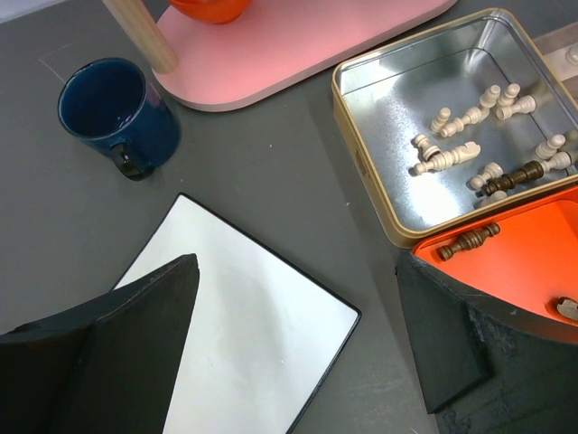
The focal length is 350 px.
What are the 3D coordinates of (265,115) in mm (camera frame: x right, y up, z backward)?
(-31, 115, -397)

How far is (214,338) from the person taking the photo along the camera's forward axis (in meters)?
0.32

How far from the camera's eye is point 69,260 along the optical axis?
1.235ft

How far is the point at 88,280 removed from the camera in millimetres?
367

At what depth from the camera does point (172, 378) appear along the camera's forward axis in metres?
0.12

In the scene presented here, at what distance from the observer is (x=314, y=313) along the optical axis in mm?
311

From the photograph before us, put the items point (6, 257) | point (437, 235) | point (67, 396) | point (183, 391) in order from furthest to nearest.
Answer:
point (6, 257), point (183, 391), point (437, 235), point (67, 396)

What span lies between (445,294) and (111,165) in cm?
40.5

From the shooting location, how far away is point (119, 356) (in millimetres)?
85

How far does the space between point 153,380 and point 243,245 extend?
0.24 m

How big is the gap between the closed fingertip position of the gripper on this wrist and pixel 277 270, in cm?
18.2

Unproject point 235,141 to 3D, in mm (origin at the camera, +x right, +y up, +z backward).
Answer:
(-65, 84, -392)

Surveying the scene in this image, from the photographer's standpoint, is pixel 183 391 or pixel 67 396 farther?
pixel 183 391

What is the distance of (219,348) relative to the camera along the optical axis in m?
0.32

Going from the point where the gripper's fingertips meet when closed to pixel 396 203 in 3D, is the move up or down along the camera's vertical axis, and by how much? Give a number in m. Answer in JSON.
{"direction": "up", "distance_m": 0.032}

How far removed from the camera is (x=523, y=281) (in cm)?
31.1

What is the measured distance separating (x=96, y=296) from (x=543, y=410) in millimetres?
391

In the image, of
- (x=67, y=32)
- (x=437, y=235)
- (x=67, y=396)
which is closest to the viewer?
(x=67, y=396)

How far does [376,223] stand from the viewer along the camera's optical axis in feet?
1.13

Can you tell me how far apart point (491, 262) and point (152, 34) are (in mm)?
393

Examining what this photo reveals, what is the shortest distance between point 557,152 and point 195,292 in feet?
1.17

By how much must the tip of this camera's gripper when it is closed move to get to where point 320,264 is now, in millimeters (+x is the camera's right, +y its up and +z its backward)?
(25, -26, -192)

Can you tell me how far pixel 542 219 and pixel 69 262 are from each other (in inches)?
18.74

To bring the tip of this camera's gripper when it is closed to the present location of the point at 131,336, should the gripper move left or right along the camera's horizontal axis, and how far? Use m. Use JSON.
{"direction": "left", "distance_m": 0.043}

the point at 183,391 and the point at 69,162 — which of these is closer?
the point at 183,391

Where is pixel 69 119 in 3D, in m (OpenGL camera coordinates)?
(-0.213, 0.093, -0.332)
